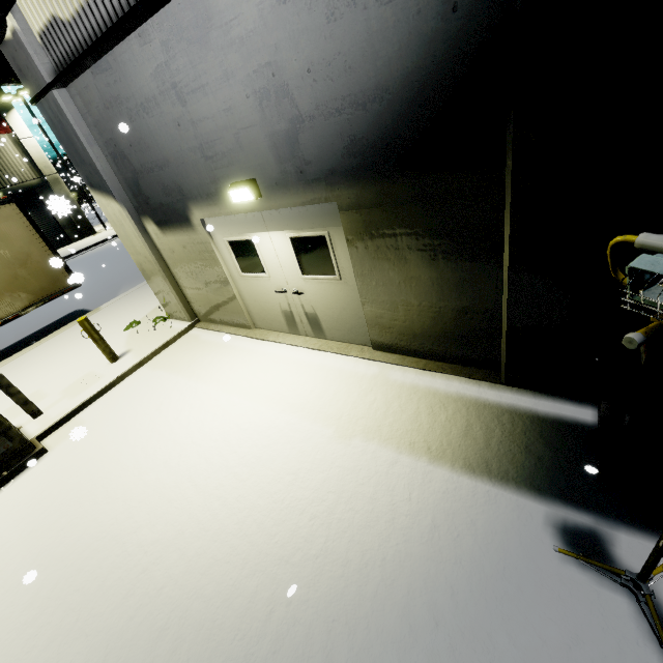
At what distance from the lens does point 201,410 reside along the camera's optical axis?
18.3 ft

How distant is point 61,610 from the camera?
349 centimetres

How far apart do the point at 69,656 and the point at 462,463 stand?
14.0 ft

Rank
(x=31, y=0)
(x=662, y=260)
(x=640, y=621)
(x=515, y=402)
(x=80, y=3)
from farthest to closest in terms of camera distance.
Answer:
(x=31, y=0) → (x=80, y=3) → (x=515, y=402) → (x=640, y=621) → (x=662, y=260)

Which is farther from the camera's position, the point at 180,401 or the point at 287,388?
the point at 180,401

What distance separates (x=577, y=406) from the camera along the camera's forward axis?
12.6ft

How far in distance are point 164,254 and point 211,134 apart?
354cm

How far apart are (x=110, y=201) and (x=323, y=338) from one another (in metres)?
5.28

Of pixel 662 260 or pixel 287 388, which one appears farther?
pixel 287 388

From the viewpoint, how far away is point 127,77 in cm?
491

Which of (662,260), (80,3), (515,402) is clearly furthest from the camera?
(80,3)

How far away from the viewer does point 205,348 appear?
287 inches

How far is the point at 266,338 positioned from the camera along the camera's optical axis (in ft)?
22.6

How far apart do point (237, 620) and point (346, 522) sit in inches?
49.9

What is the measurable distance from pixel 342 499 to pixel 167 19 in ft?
19.9

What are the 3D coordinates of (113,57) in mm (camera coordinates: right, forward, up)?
(-3176, 4828, 3991)

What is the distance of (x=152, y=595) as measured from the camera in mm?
3377

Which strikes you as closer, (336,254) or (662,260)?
(662,260)

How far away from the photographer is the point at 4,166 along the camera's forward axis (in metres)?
23.6

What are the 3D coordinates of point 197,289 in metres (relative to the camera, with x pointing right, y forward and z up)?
(-3.06, 7.56, 0.96)

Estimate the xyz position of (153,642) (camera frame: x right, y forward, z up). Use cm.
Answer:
(-163, 304, -286)

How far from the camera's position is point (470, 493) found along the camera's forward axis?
3.38 metres

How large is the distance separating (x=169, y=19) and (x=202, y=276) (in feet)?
13.5
